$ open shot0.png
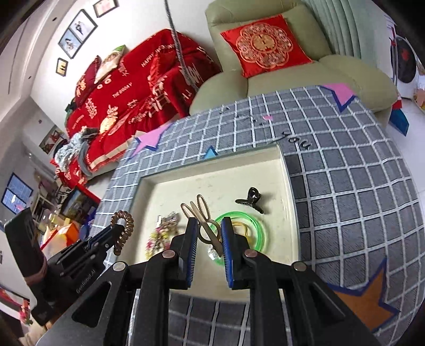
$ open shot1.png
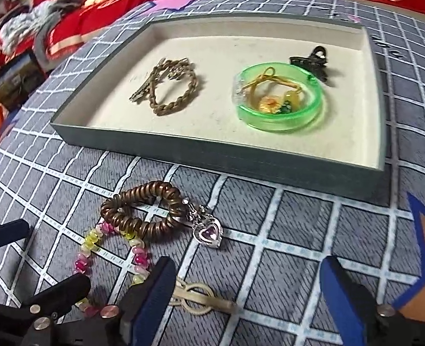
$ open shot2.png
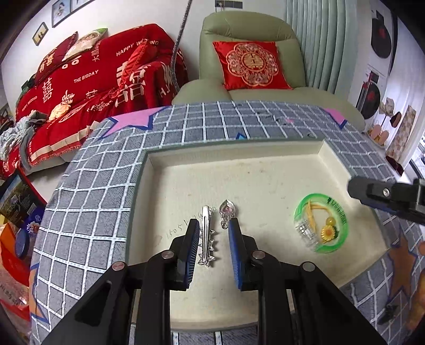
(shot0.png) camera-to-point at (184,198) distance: 29.1 cm.
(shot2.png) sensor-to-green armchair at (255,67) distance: 74.0 cm.
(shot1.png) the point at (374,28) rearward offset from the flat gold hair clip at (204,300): 14.2 cm.
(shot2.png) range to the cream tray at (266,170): 22.6 cm.
